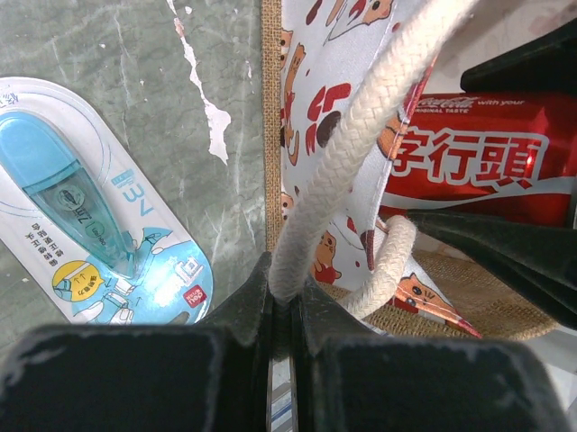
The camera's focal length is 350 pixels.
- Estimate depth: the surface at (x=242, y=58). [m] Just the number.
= 0.225
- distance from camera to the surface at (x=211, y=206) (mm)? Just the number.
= 225
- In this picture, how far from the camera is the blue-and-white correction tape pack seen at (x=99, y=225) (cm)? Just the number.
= 17.7
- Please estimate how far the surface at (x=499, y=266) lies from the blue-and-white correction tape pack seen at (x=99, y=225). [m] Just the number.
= 0.186
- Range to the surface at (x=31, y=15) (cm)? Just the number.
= 16.8
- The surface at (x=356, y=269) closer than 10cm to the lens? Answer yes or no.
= No.
